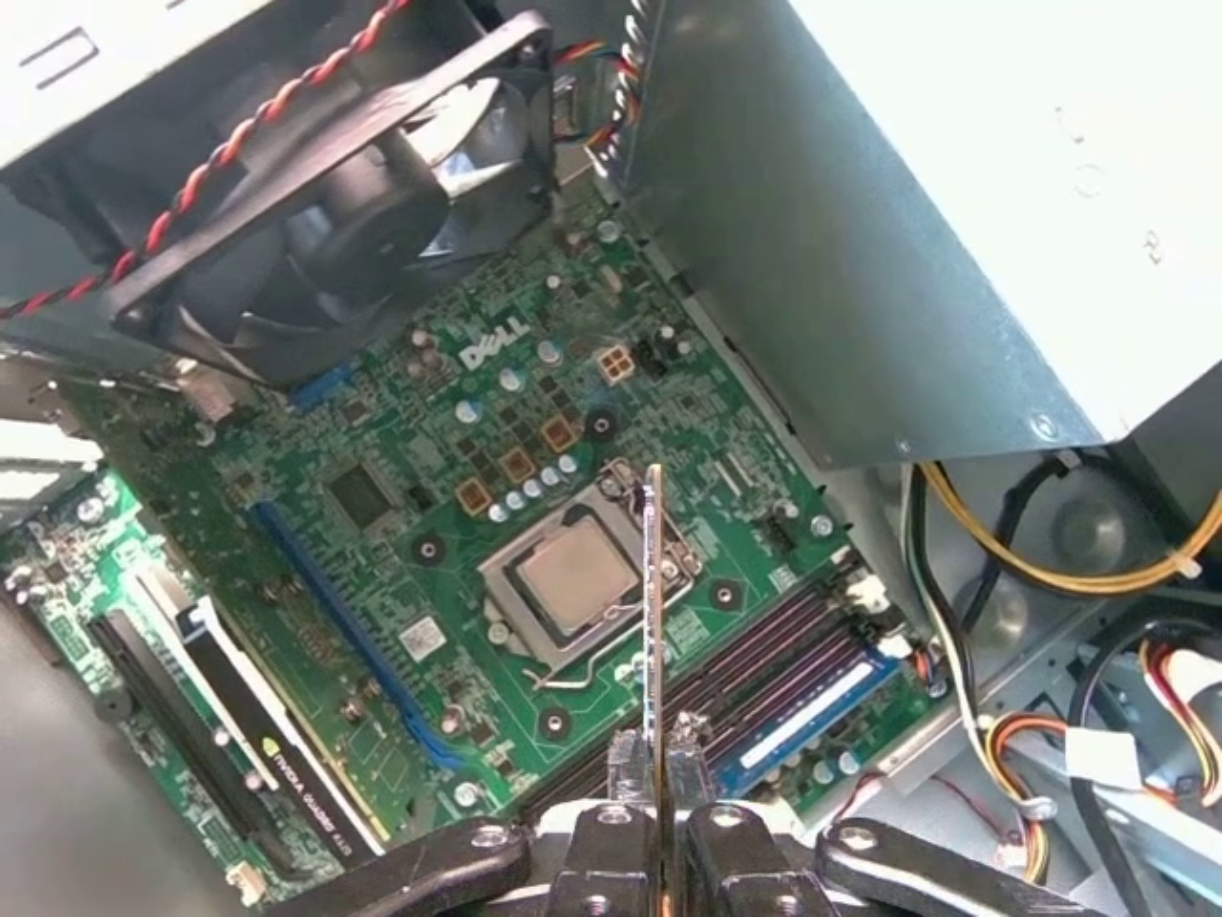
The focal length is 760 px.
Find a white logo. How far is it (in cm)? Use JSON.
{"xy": [489, 344], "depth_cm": 27.1}
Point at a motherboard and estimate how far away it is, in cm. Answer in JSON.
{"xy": [346, 597], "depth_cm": 26.4}
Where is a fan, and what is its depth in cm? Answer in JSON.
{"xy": [401, 176], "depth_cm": 16.0}
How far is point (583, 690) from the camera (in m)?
0.268
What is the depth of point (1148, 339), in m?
0.138
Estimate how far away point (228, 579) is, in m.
0.203
